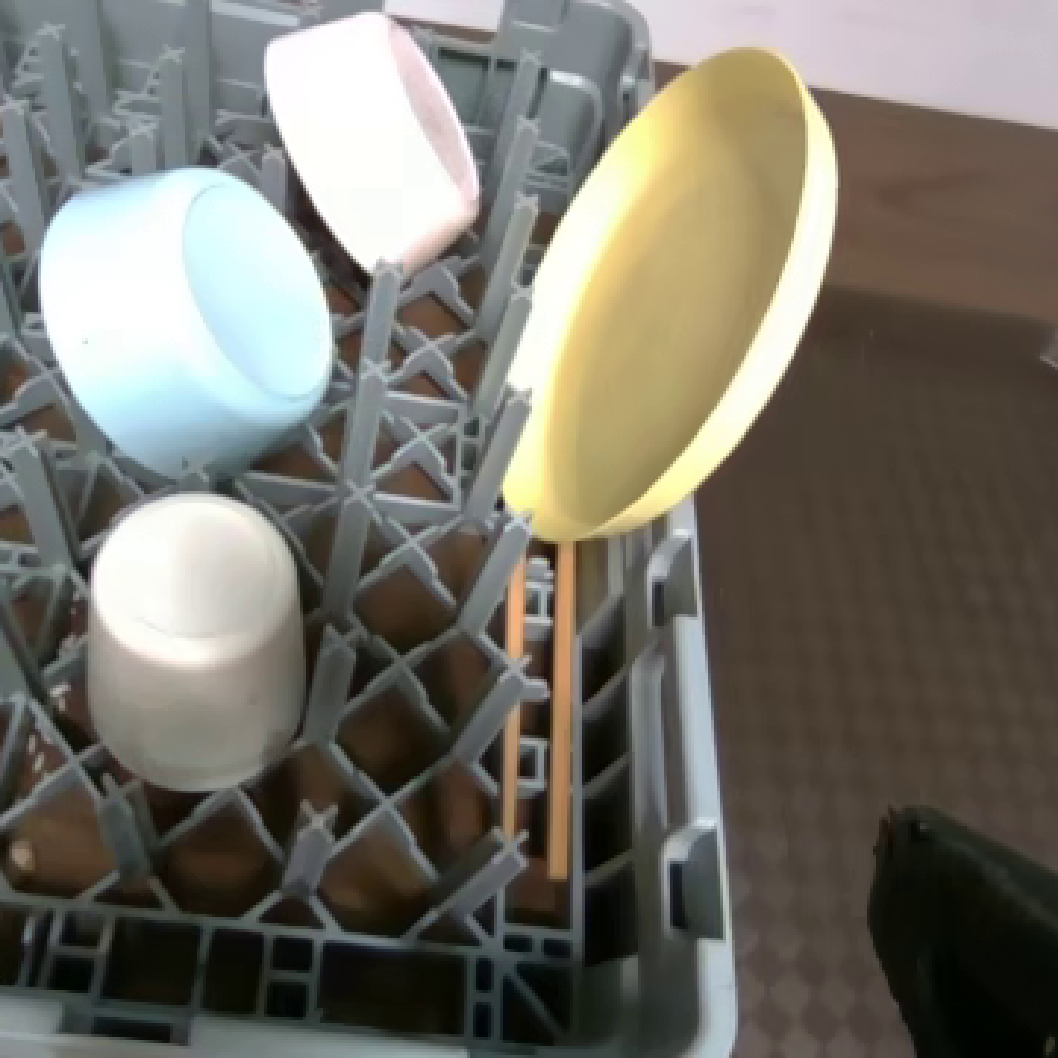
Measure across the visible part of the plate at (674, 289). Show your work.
Real size ≈ 17.7 cm
Edge pixels: (551, 539), (789, 63)
Apparent size = √((789 - 551)² + (539 - 63)²) = 532 px
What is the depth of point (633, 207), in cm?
40.0
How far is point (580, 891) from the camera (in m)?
0.338
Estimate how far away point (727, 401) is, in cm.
28.3
